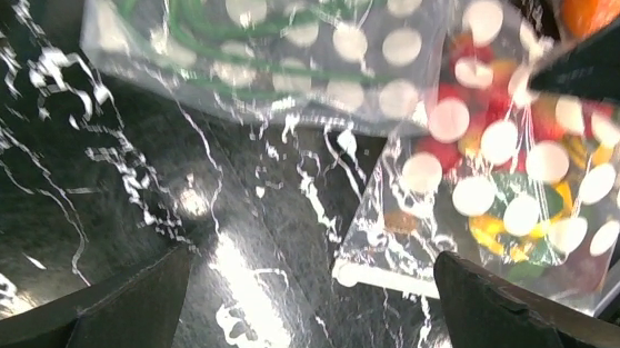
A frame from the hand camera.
Q: How far off is the bag located at (319,30) from whoever took this picture? Tell me briefly.
A: Depth: 320 millimeters.
